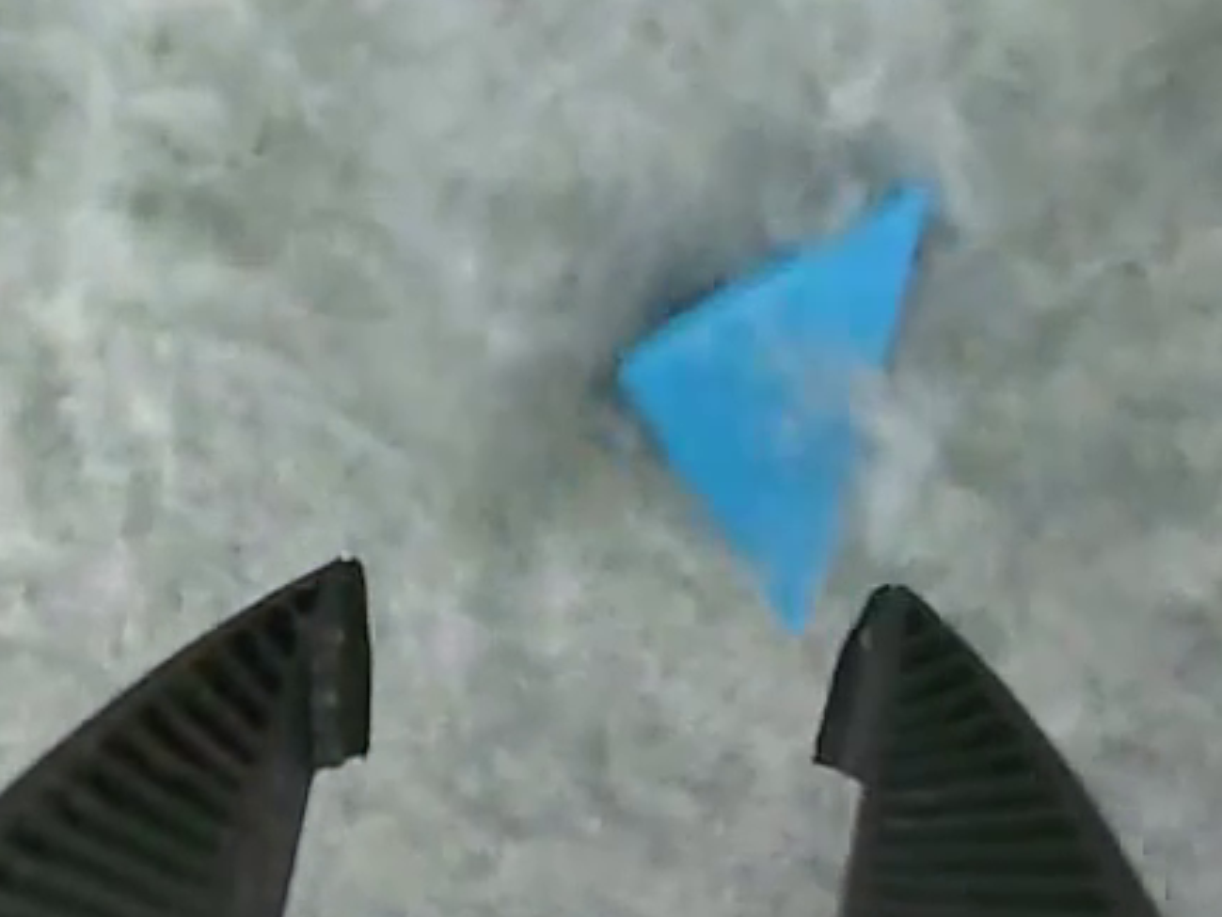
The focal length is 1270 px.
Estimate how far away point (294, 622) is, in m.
0.117
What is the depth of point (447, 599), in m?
0.147
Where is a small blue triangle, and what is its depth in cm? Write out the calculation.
Location: (783, 390)
Edge pixels: (637, 342), (850, 407)
Size in the image = sqrt((850 - 637)^2 + (407 - 342)^2) = 223 px
Actual size ≈ 2.4 cm
Distance from the camera = focal length * actual size / size in the image = 1270 * 2.4 / 223 = 13.7 cm
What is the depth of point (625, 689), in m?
0.152
